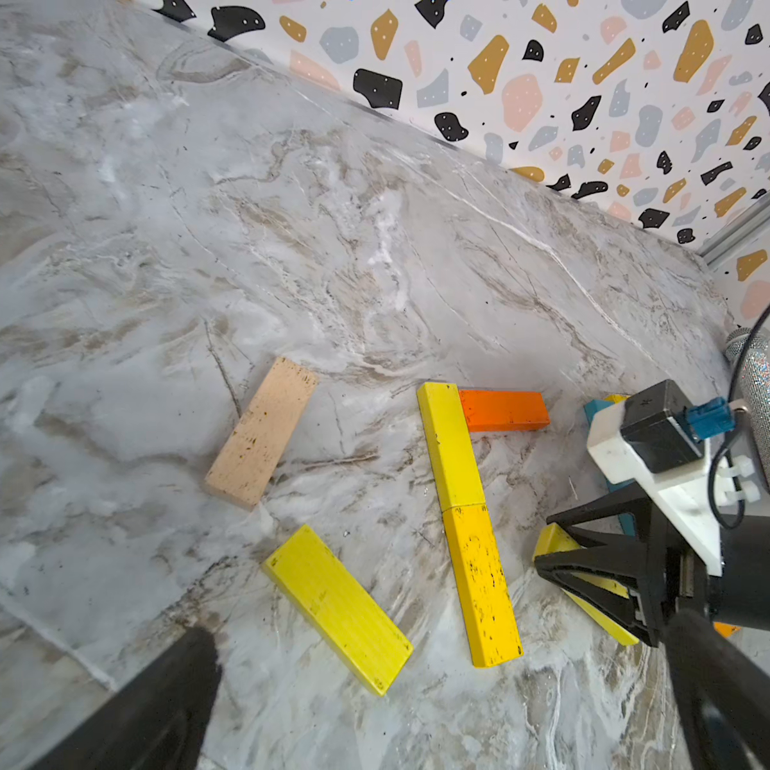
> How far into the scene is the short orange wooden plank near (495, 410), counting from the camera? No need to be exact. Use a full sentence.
The depth at the short orange wooden plank near (495, 410) is 34cm.
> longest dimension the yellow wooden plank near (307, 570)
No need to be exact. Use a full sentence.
The longest visible dimension of the yellow wooden plank near (307, 570) is 9cm.
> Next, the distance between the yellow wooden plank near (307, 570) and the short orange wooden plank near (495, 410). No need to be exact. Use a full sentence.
The yellow wooden plank near (307, 570) and the short orange wooden plank near (495, 410) are 18cm apart.
